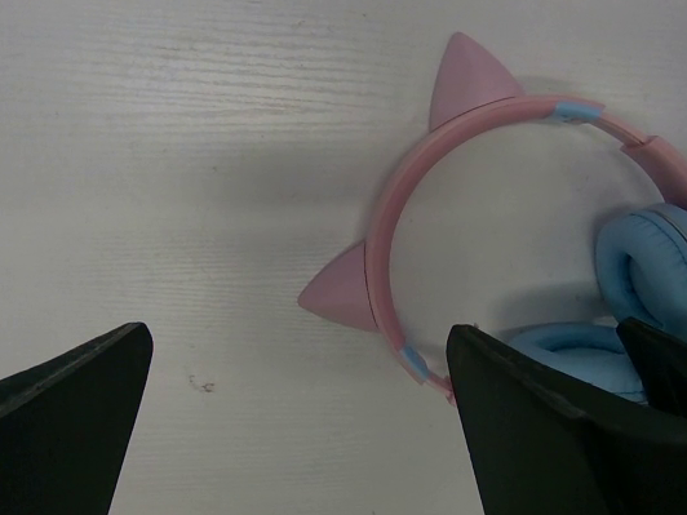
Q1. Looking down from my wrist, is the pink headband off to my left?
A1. no

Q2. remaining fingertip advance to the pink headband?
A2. Still 6.6 inches.

